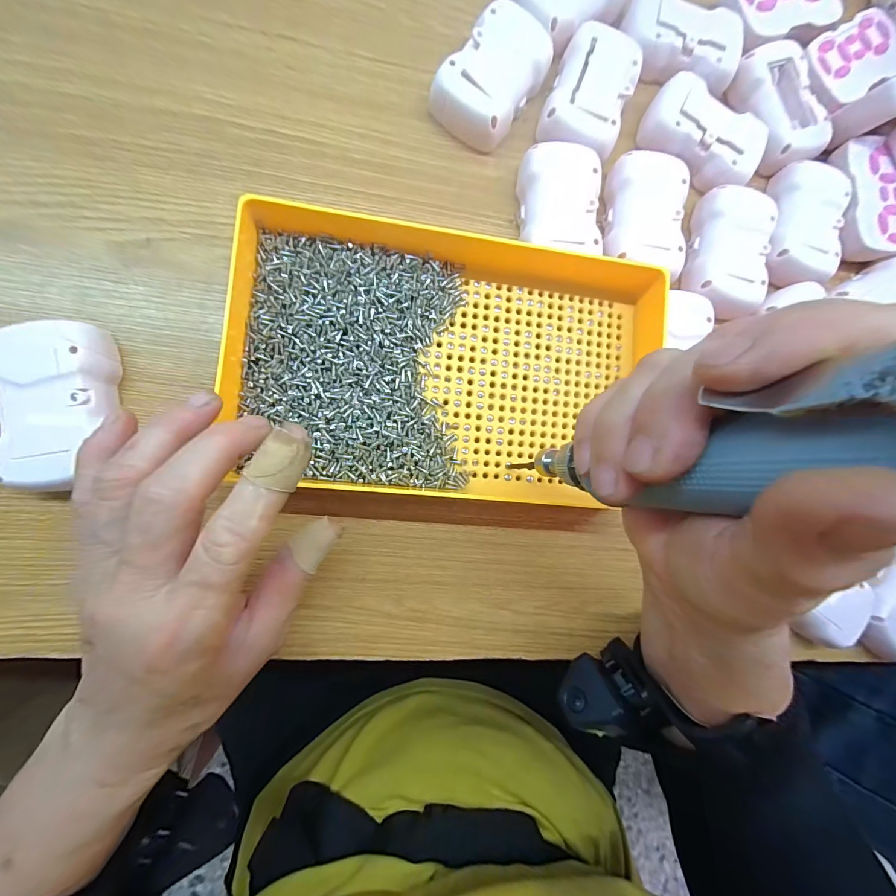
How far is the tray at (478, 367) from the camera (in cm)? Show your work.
Edges: (230, 269), (662, 342)
Actual size: about 26.6 cm
Size in pixels = sqrt((662 - 230)^2 + (342 - 269)^2) = 438 px
Focal length: about 380 px
Distance from the camera = focal length * actual size / size in pixels = 380 * 26.6 / 438 = 23.1 cm
